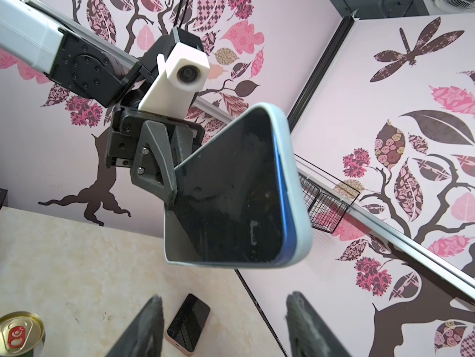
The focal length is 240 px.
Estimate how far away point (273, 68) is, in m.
0.84
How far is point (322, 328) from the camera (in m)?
0.08
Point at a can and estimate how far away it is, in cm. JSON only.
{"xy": [8, 348], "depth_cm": 26.5}
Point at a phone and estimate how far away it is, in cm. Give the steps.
Location: (183, 332)
Edge pixels: (175, 316), (201, 332)
Apparent size = √((201 − 175)² + (332 − 316)²) = 31 px
True size ≈ 7.0 cm
Depth = focal length × true size ÷ apparent size = 240 × 7.0 ÷ 31 = 54.2 cm
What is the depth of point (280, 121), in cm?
11.1
